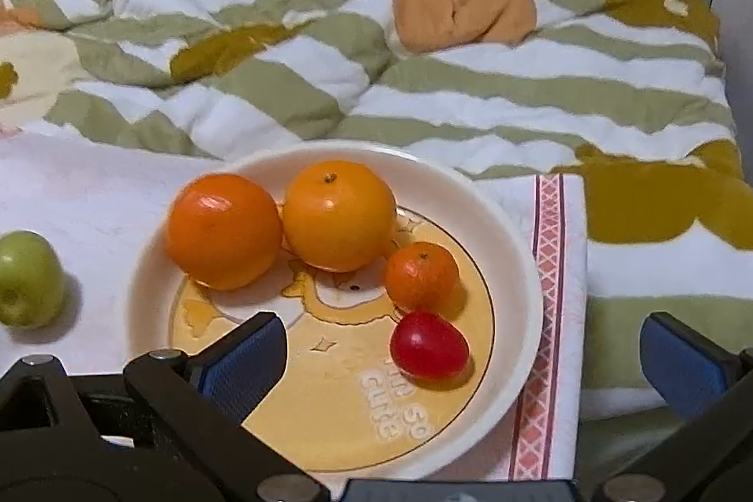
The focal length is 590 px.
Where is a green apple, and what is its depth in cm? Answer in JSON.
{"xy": [19, 278], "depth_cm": 23.5}
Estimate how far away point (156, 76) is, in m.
0.72
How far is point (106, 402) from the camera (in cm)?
7.7
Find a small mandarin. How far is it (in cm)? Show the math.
Pixel: (421, 275)
Endpoints: (383, 275), (460, 279)
Span in pixels = sqrt((460 - 383)**2 + (279 - 275)**2) = 77 px
Physical span ~ 3.7 cm
Distance = focal length * physical span / span in pixels = 590 * 3.7 / 77 = 28.4 cm
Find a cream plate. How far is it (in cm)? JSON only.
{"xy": [534, 295], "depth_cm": 26.5}
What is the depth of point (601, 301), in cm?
44.5
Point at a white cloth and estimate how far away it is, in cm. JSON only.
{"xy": [80, 200], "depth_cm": 32.7}
